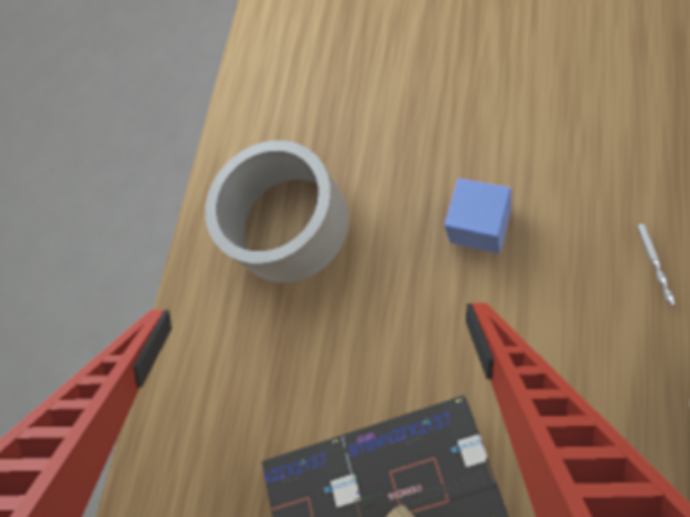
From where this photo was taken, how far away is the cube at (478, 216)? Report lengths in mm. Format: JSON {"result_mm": 370}
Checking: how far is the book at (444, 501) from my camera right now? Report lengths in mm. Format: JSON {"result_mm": 339}
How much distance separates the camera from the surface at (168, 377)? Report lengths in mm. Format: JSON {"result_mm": 432}
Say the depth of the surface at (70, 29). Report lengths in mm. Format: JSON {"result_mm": 1622}
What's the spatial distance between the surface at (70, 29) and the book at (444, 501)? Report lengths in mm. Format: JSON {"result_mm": 1719}
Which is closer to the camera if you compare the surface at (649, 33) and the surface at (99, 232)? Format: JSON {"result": "surface at (649, 33)"}
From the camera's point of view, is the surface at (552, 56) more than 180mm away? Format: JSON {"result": true}
